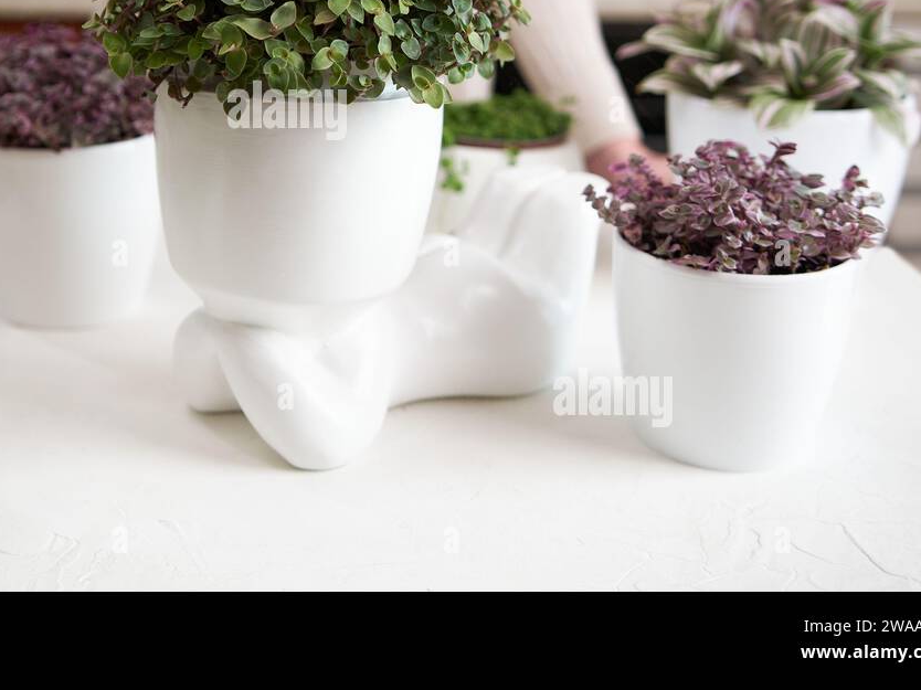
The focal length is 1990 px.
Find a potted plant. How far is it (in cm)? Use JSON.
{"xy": [299, 67], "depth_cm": 90.5}
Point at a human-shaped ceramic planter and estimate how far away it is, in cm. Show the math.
Pixel: (359, 271)
Edges: (170, 245), (583, 306)
Apparent size = √((583 - 170)² + (306 - 245)²) = 417 px
Actual size ≈ 20.8 cm
Depth = focal length × actual size / apparent size = 1990 × 20.8 / 417 = 99.3 cm
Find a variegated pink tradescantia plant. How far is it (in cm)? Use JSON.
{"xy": [784, 43], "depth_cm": 119.1}
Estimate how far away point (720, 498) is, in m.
0.967
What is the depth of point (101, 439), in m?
1.025
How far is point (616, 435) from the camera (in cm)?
103.0
